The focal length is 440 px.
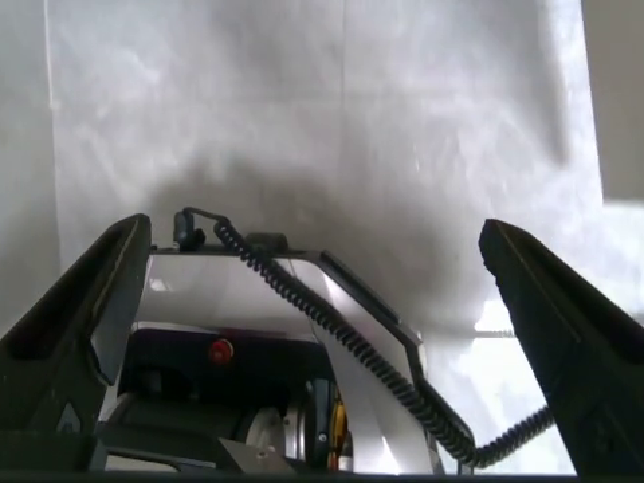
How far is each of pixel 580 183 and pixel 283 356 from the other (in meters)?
0.490

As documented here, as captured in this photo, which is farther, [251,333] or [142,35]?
[142,35]

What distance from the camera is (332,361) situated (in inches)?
20.25

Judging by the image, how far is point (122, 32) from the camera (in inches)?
29.45

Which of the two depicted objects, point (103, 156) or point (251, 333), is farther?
point (103, 156)

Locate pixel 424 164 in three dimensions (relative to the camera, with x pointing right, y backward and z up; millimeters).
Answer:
(158, -695, 121)

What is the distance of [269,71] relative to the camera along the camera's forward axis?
716 millimetres

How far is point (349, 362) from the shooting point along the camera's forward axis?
1.673 ft

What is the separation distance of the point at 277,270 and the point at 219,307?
0.099 metres

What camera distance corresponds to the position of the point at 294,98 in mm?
715

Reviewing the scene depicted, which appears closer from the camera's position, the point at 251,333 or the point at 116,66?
the point at 251,333

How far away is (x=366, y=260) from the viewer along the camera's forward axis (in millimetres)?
740

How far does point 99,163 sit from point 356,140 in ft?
1.611

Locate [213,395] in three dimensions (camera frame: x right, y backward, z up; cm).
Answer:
(-14.3, -56.0, -20.1)

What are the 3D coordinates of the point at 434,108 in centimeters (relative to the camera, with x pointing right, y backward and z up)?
(16.9, -67.8, 20.4)

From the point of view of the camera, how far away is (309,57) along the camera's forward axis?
0.699 m

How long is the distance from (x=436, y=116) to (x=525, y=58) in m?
0.141

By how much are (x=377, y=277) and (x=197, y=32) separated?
51.5 cm

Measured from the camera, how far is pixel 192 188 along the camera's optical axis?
0.777 metres

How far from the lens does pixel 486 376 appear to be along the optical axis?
748mm

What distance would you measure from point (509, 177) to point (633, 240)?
0.191 metres
